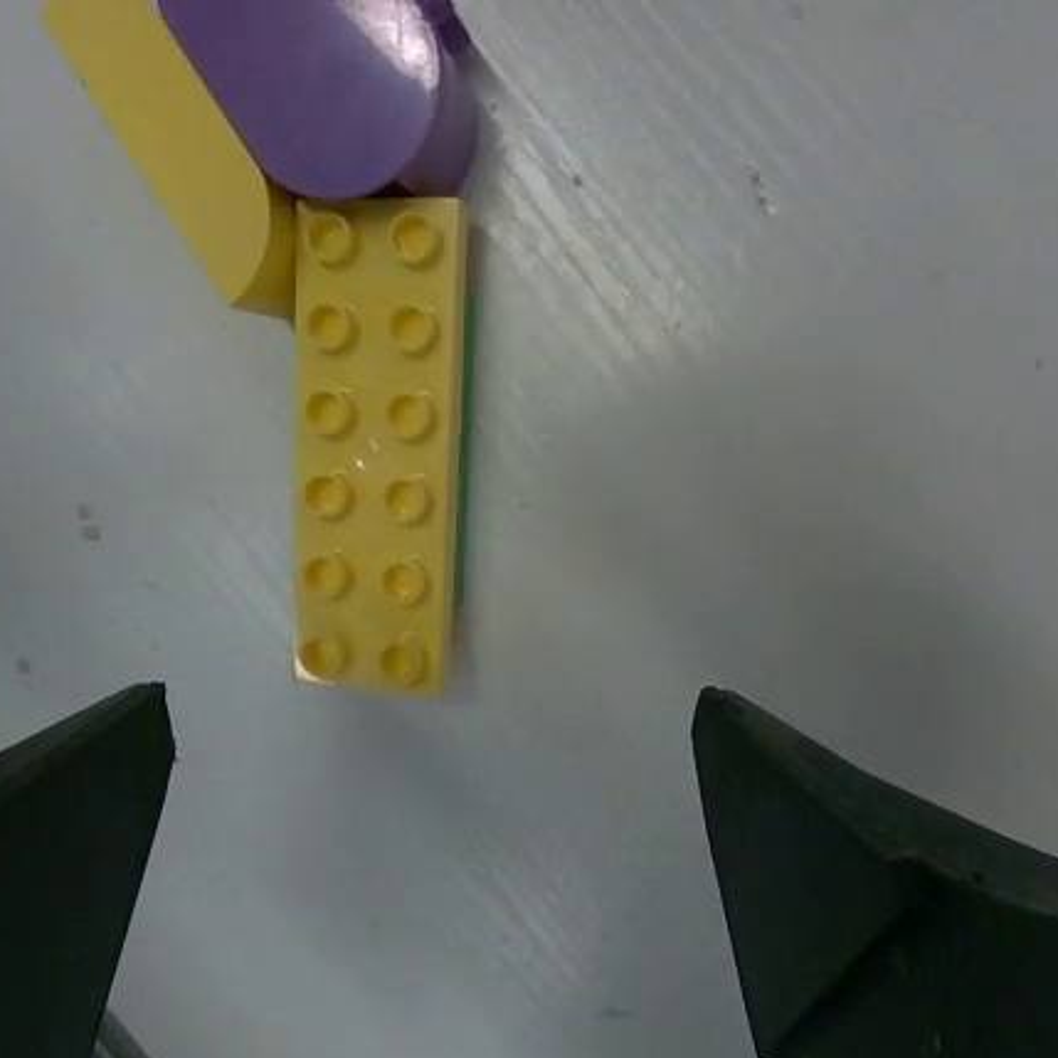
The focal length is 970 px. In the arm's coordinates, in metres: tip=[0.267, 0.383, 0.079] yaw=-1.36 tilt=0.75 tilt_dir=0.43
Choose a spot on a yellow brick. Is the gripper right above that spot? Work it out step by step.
Yellow brick: pixel (381, 265)
Going straight down, the gripper lands at: (497, 634)
Gap right in the image ≈ -0.018 m
Gap up in the image ≈ 0.073 m
Image right, in the arm's axes = (cos(yaw), sin(yaw)) = (cos(-1.36), sin(-1.36)) = (0.209, -0.978)
Image up, in the arm's axes = (-sin(yaw), cos(yaw)) = (0.978, 0.209)
Move = gap right × image right + gap up × image up = -0.018 × (0.209, -0.978) + 0.073 × (0.978, 0.209) = (0.068, 0.033) m
Goal = tip + move = (0.267, 0.383) + (0.068, 0.033) = (0.335, 0.416) m
Distance to move = √(0.068² + 0.033²) = 0.076 m
Lined up (within 0.02 m)? 0.076 ≥ 0.02, so no
